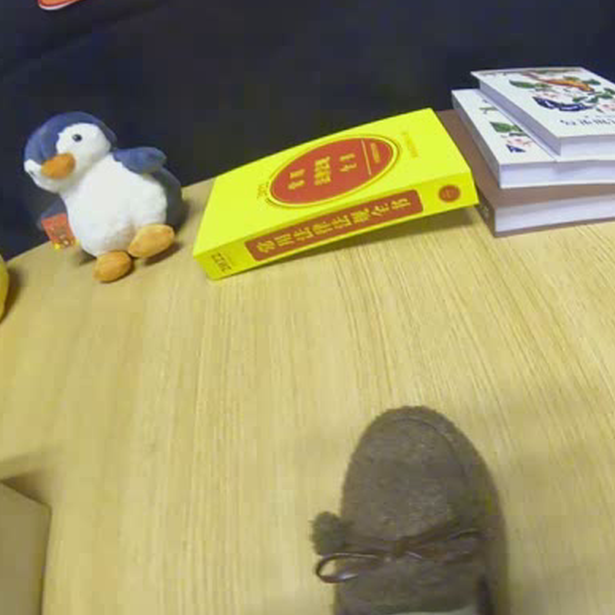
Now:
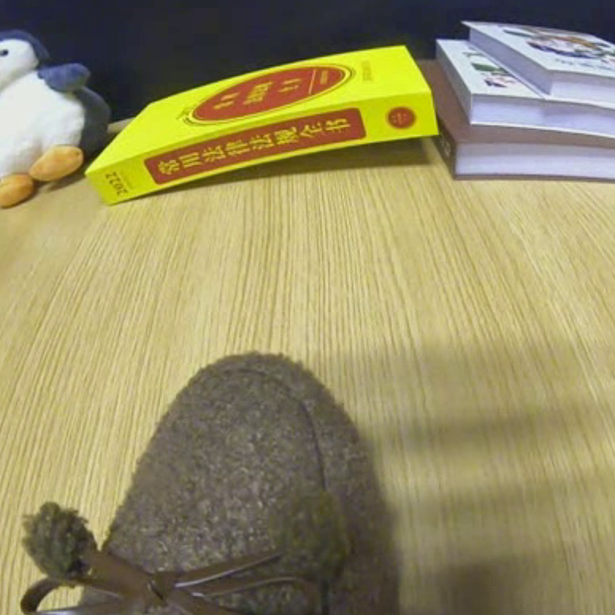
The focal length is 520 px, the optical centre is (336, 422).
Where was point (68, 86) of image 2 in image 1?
[146, 168]
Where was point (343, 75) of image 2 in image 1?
[390, 150]
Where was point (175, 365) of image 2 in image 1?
[324, 415]
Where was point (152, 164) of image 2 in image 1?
[252, 244]
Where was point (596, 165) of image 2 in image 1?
[603, 207]
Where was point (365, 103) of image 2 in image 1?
[420, 185]
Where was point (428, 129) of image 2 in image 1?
[471, 199]
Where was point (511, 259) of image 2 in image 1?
[549, 305]
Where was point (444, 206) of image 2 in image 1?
[491, 264]
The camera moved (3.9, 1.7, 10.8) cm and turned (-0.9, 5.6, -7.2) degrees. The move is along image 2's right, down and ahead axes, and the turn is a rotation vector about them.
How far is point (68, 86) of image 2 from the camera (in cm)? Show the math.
Match in image 1: (146, 168)
Lens distortion: too large to triangulate
Depth by eye ≈ 33.6 cm
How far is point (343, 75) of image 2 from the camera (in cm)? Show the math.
Match in image 1: (390, 150)
Lens distortion: too large to triangulate
Depth by eye ≈ 32.1 cm
